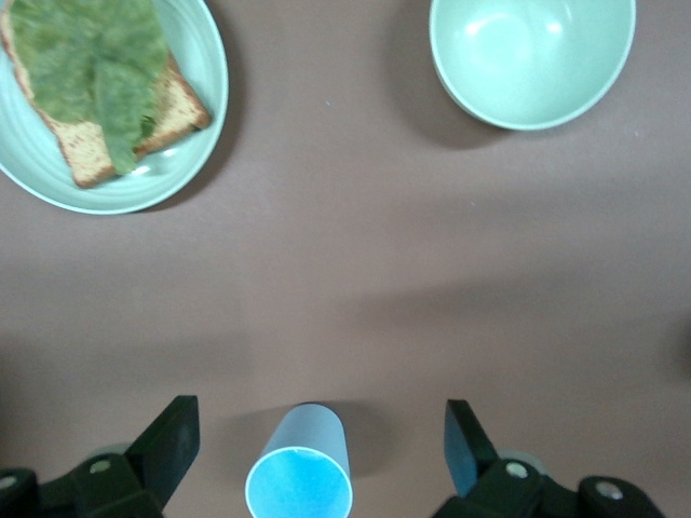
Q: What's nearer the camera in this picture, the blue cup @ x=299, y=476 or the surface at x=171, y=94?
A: surface at x=171, y=94
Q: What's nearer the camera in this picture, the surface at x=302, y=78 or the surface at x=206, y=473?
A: surface at x=302, y=78
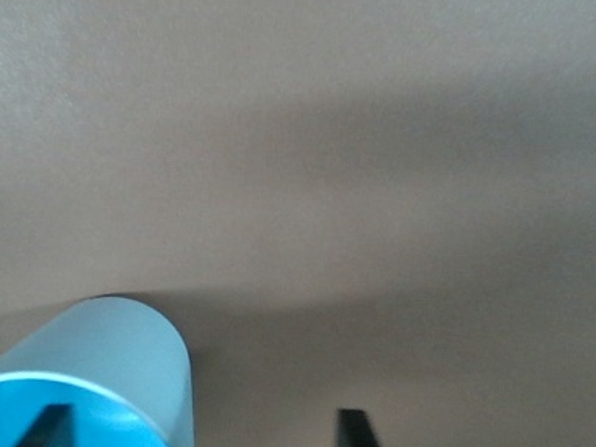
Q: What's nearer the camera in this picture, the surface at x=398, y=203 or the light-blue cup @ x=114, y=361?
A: light-blue cup @ x=114, y=361
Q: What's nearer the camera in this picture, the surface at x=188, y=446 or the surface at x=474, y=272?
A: surface at x=188, y=446
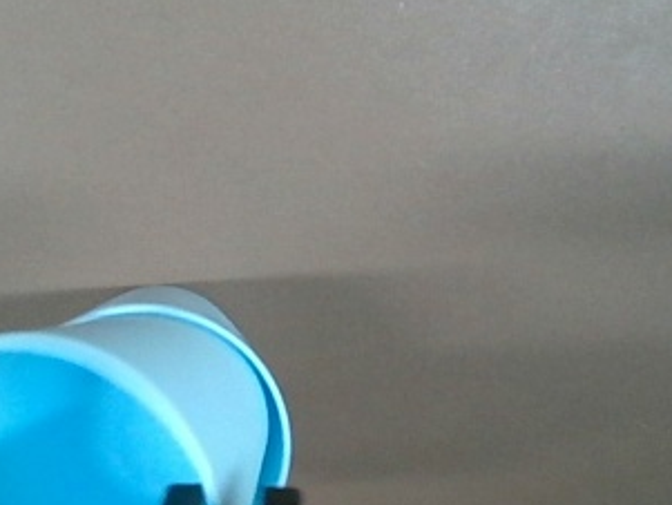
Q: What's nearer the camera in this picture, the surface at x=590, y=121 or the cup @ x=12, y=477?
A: cup @ x=12, y=477
